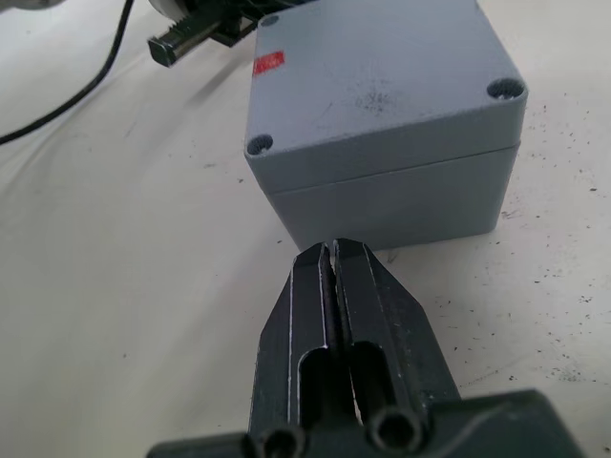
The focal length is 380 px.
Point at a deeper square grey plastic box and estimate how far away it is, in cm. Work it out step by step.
Location: (389, 102)
Edges: (248, 124), (521, 124)
Size in the image = 521 - 248 = 273 px
Real size ≈ 6.4 cm
Distance from the camera = focal length · real size / size in the image = 380 · 6.4 / 273 = 8.9 cm
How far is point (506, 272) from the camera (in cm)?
11.6
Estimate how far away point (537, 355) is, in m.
0.103
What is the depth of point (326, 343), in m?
0.064
